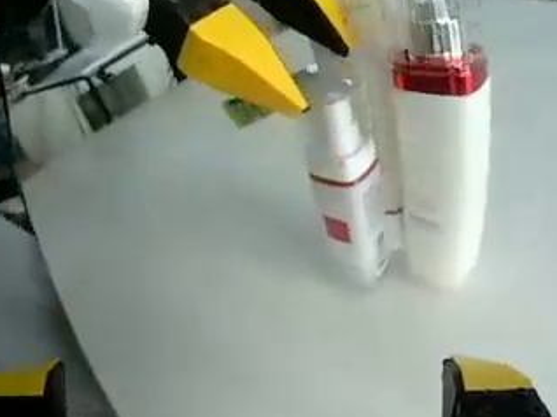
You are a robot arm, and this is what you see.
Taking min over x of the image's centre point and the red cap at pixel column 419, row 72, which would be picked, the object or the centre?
the centre
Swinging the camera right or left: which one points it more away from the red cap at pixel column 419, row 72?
left
